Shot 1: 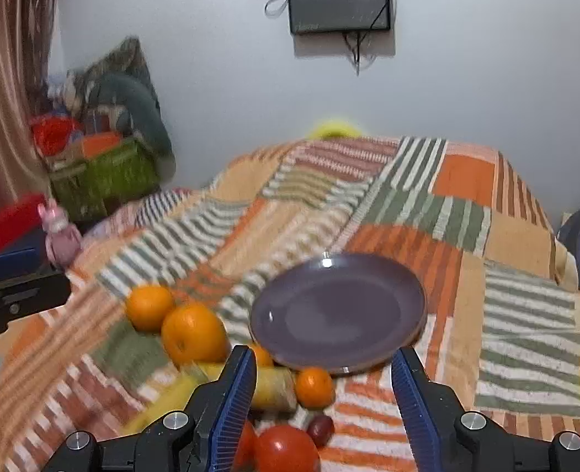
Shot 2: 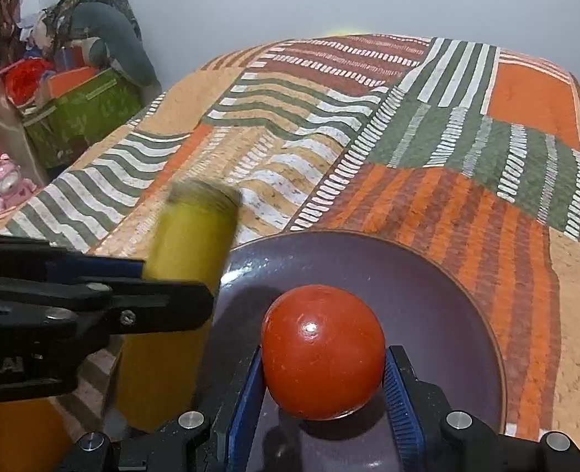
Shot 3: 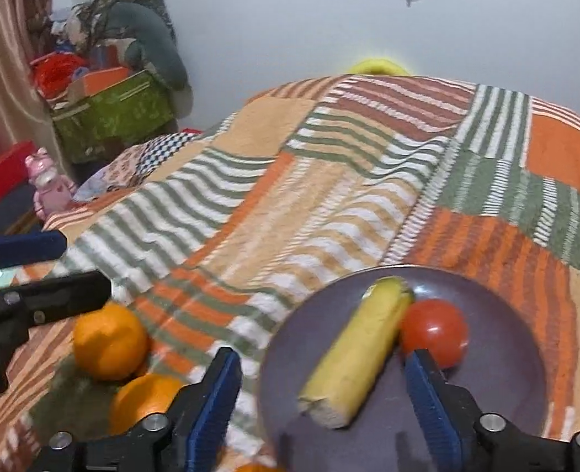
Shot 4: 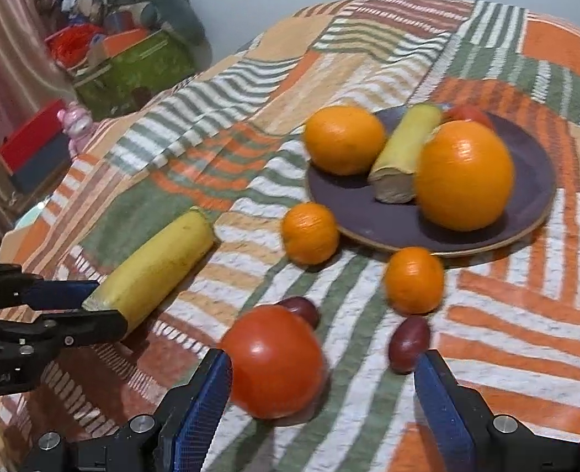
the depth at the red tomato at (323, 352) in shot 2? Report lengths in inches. 3.8 inches
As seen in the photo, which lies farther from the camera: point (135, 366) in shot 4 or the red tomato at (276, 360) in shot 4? Point (135, 366) in shot 4
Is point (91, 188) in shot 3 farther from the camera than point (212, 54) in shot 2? No
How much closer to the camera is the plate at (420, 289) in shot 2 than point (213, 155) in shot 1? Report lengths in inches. 59.2 inches
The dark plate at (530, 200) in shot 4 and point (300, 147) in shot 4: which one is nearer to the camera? The dark plate at (530, 200) in shot 4
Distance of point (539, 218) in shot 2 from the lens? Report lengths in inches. 8.6 inches
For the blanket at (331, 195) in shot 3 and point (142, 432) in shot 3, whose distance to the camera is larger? The blanket at (331, 195) in shot 3
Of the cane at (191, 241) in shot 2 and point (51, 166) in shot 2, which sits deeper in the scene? Point (51, 166) in shot 2
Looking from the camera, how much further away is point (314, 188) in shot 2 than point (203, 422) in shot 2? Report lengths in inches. 7.5 inches
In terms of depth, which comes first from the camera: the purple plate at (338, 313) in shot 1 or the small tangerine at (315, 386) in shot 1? The small tangerine
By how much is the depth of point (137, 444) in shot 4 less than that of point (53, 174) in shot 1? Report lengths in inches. 53.2 inches
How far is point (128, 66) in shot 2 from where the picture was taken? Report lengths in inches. 48.6 inches
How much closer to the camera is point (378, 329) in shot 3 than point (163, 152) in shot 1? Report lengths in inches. 56.8 inches
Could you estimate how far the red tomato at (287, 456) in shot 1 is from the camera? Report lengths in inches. 7.4 inches
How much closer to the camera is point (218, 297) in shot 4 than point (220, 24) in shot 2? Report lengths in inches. 36.9 inches
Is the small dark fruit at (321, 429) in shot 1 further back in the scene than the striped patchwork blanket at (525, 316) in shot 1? No
